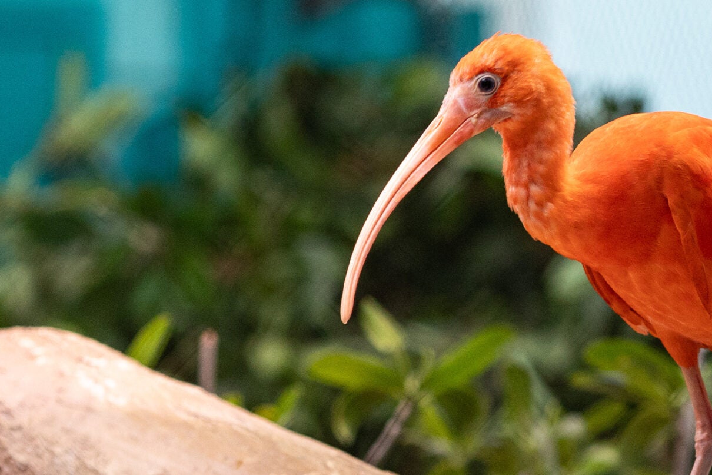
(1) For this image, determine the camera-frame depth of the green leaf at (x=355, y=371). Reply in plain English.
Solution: I'd say 891 mm.
